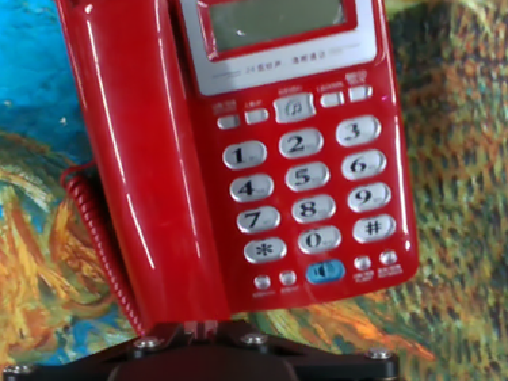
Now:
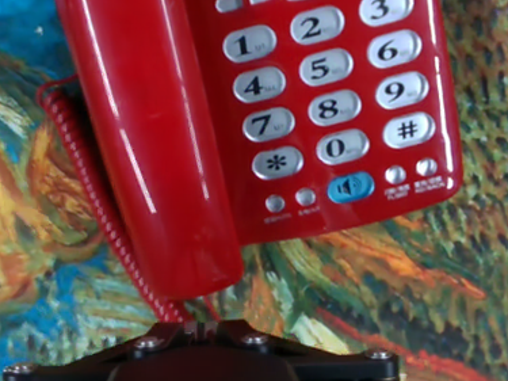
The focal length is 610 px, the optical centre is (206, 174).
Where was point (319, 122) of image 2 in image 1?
[300, 219]
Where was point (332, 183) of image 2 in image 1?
[310, 268]
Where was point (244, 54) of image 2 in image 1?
[239, 163]
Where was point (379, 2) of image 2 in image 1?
[353, 126]
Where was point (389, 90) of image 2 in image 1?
[359, 196]
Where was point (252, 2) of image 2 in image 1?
[248, 122]
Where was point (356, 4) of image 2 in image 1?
[334, 128]
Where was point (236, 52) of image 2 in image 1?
[233, 161]
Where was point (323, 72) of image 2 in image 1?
[304, 180]
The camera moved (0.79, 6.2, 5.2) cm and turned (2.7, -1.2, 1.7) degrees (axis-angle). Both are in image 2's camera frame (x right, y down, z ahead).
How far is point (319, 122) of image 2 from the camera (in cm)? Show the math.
Same point in image 1: (300, 219)
Lens distortion: small
With the camera's turn undone = (300, 219) rotated by (-2.7, 1.2, -1.7) degrees = (315, 245)
Disparity in y = 245 - 122 = 123 px
Pixels from centre = 245 - 174 = 71 px
Depth = (focal length · move down - pixels from centre · move ahead) / disparity = (610 · 6.2 - 71 · 5.2) / 123 = (3782 - 369.2) / 123 = 3412.8 / 123 = 27.7 cm
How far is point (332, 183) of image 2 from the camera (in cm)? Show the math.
Same point in image 1: (310, 268)
Lens distortion: small
With the camera's turn undone = (310, 268) rotated by (-2.7, 1.2, -1.7) degrees = (327, 295)
Disparity in y = 295 - 183 = 112 px
Pixels from centre = 295 - 174 = 121 px
Depth = (focal length · move down - pixels from centre · move ahead) / disparity = (610 · 6.2 - 121 · 5.2) / 112 = (3782 - 629.2) / 112 = 3152.8 / 112 = 28.2 cm
